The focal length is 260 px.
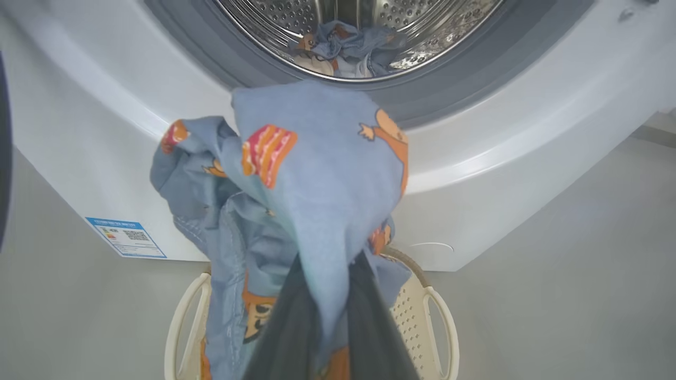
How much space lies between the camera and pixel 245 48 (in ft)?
0.804

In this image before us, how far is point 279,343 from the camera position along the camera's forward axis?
0.054 meters

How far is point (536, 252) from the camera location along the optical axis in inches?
22.57

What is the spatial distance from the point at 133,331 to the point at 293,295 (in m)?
0.467

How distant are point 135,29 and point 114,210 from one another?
9.00 inches

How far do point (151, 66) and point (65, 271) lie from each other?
417mm

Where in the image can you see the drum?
[422,31]

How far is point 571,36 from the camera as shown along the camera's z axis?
0.189 metres

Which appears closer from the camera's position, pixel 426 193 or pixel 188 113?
pixel 188 113

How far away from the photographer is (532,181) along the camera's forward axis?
0.294 metres

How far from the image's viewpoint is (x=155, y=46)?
0.611 ft

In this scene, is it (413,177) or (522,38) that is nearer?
(522,38)

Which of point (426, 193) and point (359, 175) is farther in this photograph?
point (426, 193)

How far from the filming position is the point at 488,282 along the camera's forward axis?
507mm

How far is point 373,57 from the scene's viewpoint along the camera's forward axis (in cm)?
37.2

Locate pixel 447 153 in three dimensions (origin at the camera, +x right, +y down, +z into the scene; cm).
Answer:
(11.8, -3.1, 27.7)

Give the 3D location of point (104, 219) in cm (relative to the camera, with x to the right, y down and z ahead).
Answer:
(-29.1, 4.7, 31.8)

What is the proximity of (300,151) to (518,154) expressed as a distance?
0.272m
